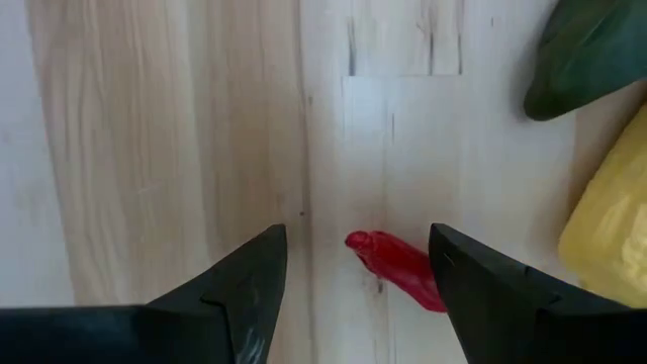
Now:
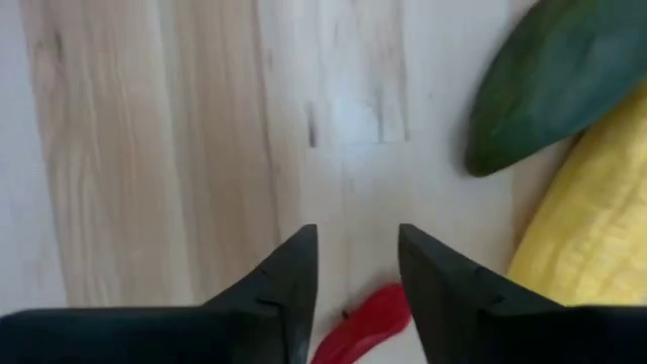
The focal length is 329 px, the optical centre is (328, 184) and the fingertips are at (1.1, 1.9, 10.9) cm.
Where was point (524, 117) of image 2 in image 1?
[610, 45]
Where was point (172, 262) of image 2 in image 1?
[184, 199]
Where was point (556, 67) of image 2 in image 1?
out of view
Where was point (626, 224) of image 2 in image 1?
out of view
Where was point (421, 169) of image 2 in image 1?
[474, 108]
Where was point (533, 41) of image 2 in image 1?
out of view
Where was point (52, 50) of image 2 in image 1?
out of view
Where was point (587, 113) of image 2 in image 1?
out of view
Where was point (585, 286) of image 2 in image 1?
out of view
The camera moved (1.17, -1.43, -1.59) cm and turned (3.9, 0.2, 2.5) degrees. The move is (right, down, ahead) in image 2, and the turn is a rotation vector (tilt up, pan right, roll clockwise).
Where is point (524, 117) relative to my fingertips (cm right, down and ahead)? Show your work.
In image 1: (610, 45)
Lens distortion: small
Without the rotation = (610, 45) rotated by (-3.9, -0.2, -2.5) degrees = (595, 59)
Parallax in x = 595 − 524 = 71 px
Pixels from centre = 595 − 328 = 267 px
Depth = (focal length × move right − pixels from centre × move ahead) / parallax = (329 × 1.17 − 267 × (-1.59)) / 71 = (384.93 − (-424.53)) / 71 = 809.46 / 71 = 11.4 cm
Right of the camera = (x − centre x) × depth / focal length = (524 − 328) × 11.4 / 329 = 6.8 cm
Down from the camera = (y − centre y) × depth / focal length = (117 − 184) × 11.4 / 329 = -2.3 cm
From the fingertips = (right, down, depth) − fingertips = (6.8, -2.3, 11.4) − (1.1, 1.9, 10.9) = (5.7, -4.2, 0.5) cm
Would closing now pinch that exact spot? no
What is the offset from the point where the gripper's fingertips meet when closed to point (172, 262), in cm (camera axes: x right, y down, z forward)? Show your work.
In image 1: (184, 199)
Lens distortion: small
Without the rotation = (184, 199) rotated by (-3.9, -0.2, -2.5) degrees = (183, 228)
Parallax in y = 228 − 262 = -34 px
Pixels from centre = 228 − 184 = 44 px
Depth = (focal length × move down − pixels from centre × move ahead) / parallax = (329 × (-1.43) − 44 × (-1.59)) / (-34) = (-470.47 − (-69.96)) / (-34) = -400.51 / (-34) = 11.8 cm
Right of the camera = (x − centre x) × depth / focal length = (172 − 328) × 11.8 / 329 = -5.6 cm
Down from the camera = (y − centre y) × depth / focal length = (262 − 184) × 11.8 / 329 = 2.8 cm
From the fingertips = (right, down, depth) − fingertips = (-5.6, 2.8, 11.8) − (1.1, 1.9, 10.9) = (-6.7, 0.9, 0.9) cm
Would closing now pinch that exact spot? no
